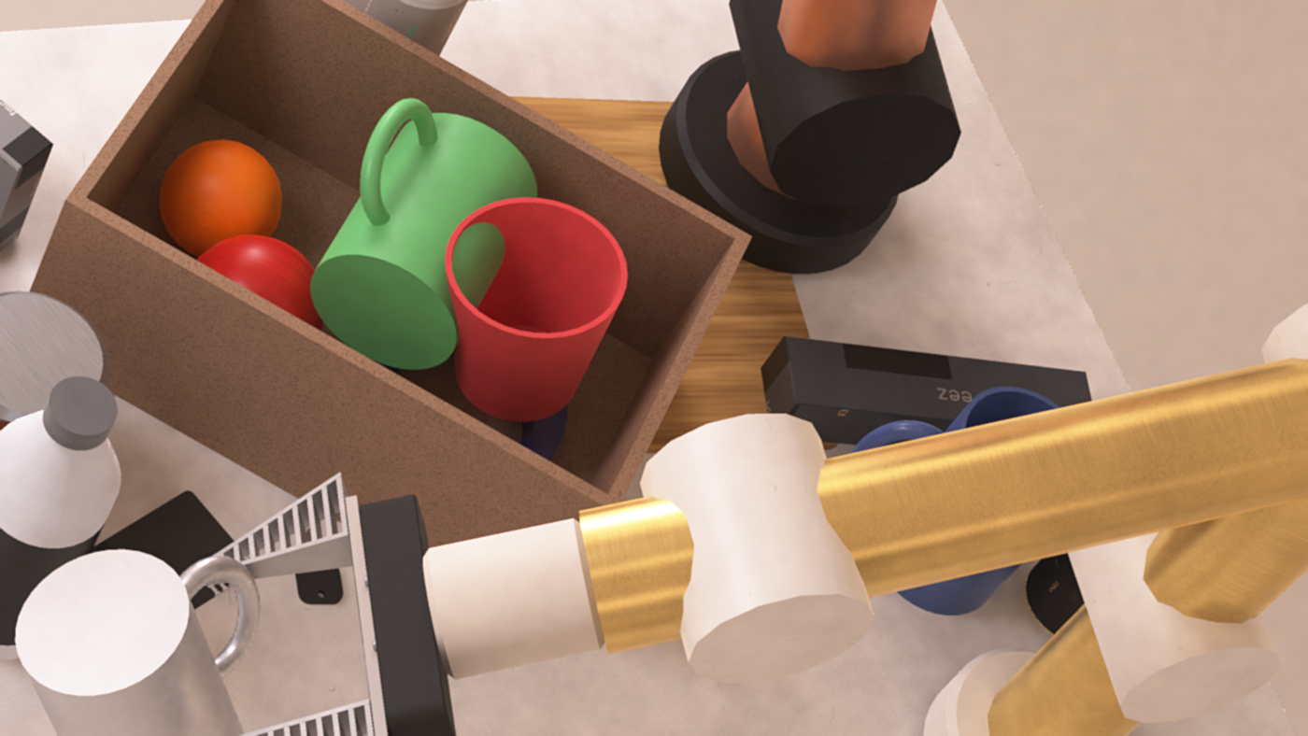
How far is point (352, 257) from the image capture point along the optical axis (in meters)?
1.58

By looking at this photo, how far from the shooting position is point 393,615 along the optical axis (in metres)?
1.36

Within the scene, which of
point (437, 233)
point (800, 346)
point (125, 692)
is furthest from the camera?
point (800, 346)

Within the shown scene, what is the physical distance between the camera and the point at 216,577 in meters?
1.37

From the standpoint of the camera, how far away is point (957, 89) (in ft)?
6.46

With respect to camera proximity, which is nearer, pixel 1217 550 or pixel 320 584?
pixel 1217 550

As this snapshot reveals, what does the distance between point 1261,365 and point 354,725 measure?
0.43 metres

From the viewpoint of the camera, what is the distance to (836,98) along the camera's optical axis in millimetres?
1718

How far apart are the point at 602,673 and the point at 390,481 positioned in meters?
0.15

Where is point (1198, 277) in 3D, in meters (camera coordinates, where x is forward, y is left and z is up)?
(3.073, -0.516, 0.085)

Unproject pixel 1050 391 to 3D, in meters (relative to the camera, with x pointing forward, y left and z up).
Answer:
(1.813, -0.222, -0.013)

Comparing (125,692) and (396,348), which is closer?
(125,692)

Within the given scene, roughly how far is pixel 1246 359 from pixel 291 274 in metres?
1.61

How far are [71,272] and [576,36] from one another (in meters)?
0.42

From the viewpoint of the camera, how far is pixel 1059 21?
10.483ft

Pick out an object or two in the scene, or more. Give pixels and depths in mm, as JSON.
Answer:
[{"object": "mug", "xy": [412, 232], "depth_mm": 1588}]

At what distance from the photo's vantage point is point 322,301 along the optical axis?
5.299ft

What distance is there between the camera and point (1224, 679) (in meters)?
1.55
